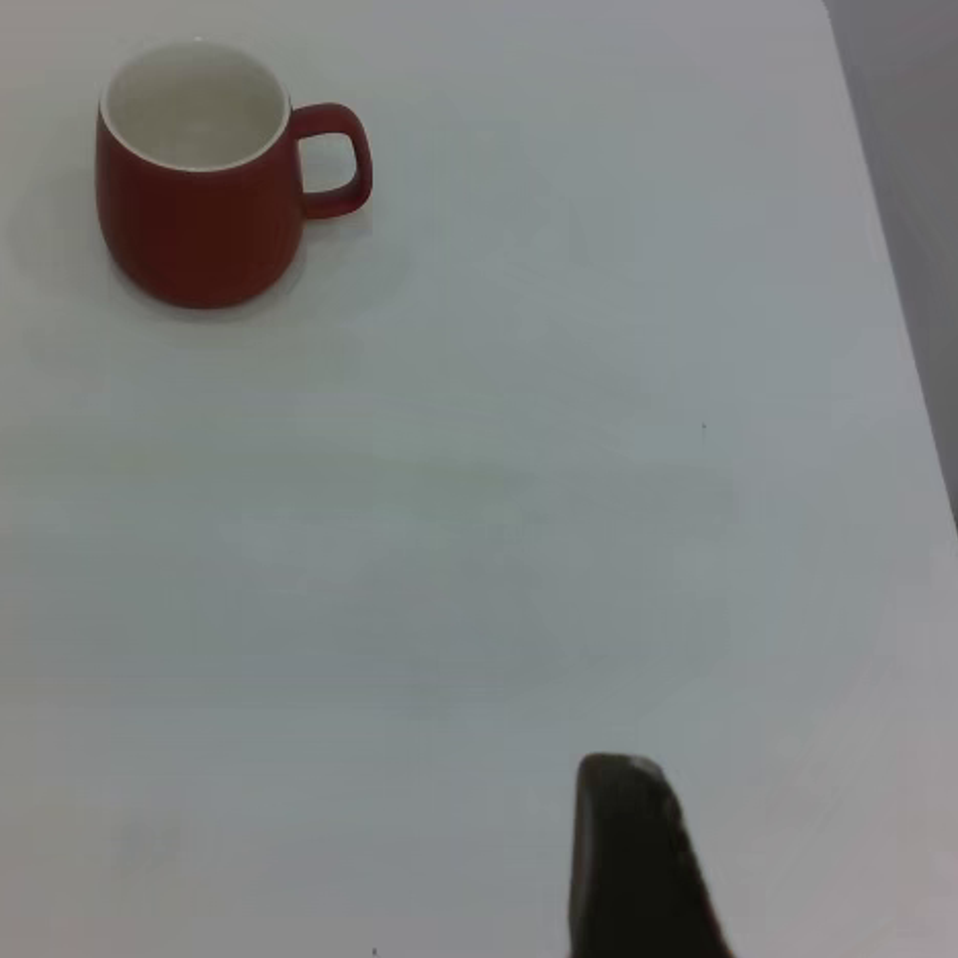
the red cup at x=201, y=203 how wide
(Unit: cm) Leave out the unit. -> 10.4
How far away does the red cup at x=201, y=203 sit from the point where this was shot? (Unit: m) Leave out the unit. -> 0.533
